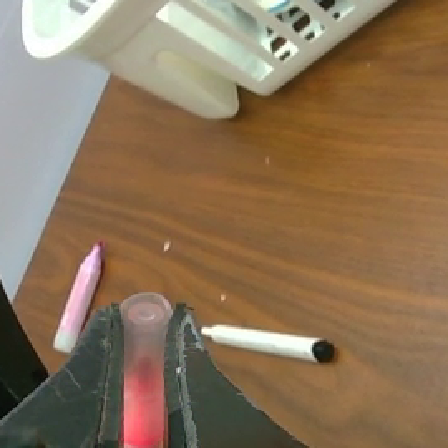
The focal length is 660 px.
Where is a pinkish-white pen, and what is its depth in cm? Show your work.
Position in the image: (88, 276)
Edge pixels: (61, 352), (99, 242)
Span in pixels = √((99 − 61)² + (352 − 242)²) = 116 px
Real span ≈ 10.2 cm
Depth = focal length × real span ÷ span in pixels = 660 × 10.2 ÷ 116 = 58.0 cm
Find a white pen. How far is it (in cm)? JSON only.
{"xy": [301, 347], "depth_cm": 37.5}
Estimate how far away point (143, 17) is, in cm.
39.0
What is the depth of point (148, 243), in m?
0.547
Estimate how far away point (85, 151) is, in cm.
69.7
